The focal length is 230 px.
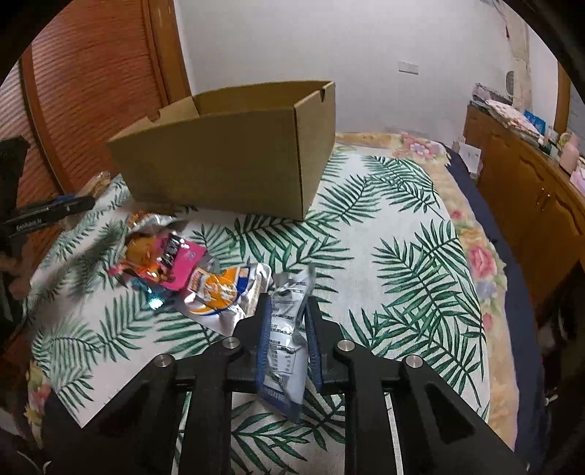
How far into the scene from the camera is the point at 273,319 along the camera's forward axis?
11.7 centimetres

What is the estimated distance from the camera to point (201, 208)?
287 mm

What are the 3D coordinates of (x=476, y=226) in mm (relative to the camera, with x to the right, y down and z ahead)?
(629, -53, 548)

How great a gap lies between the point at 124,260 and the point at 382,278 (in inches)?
10.24

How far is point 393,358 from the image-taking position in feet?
0.447

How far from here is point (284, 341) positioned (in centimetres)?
11.0

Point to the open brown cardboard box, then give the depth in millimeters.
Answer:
(233,161), 211 millimeters

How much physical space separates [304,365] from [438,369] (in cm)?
11.2

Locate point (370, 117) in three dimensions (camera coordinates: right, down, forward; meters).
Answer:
(0.731, -1.094, 1.649)

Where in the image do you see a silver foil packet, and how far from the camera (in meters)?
(286, 329), 0.113 meters

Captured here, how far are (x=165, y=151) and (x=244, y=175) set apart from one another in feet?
0.352

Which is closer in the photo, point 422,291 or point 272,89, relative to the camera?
point 422,291

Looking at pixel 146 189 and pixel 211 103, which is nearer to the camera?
pixel 146 189

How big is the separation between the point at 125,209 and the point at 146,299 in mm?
218

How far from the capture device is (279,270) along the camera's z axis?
200mm

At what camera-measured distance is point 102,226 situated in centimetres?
29.4

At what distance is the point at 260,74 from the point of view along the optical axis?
1.543 m

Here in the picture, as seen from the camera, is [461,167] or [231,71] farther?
[231,71]

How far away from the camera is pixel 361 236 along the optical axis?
0.224 metres
